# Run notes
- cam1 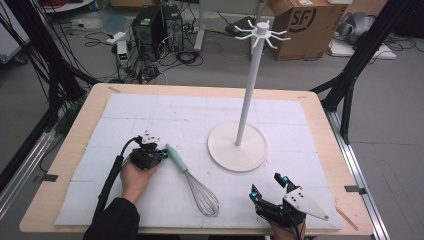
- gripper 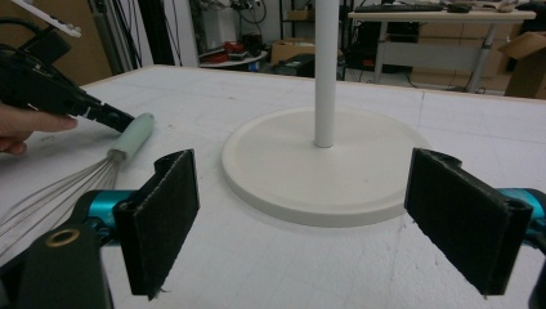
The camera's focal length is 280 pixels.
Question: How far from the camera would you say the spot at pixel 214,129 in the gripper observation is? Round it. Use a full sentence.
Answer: From the lens, the spot at pixel 214,129 in the gripper observation is about 36 centimeters away.

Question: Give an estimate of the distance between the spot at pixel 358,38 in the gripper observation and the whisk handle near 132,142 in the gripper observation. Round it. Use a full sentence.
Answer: A straight line from the spot at pixel 358,38 in the gripper observation to the whisk handle near 132,142 in the gripper observation would be 285 centimeters long.

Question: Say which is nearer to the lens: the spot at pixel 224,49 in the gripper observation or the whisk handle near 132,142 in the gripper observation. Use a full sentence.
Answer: Checking the spot at pixel 224,49 in the gripper observation against the whisk handle near 132,142 in the gripper observation, the one with less depth is the whisk handle near 132,142 in the gripper observation.

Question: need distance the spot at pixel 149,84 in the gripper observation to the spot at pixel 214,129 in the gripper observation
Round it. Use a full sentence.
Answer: Between the spot at pixel 149,84 in the gripper observation and the spot at pixel 214,129 in the gripper observation, the distance is 28 centimeters.

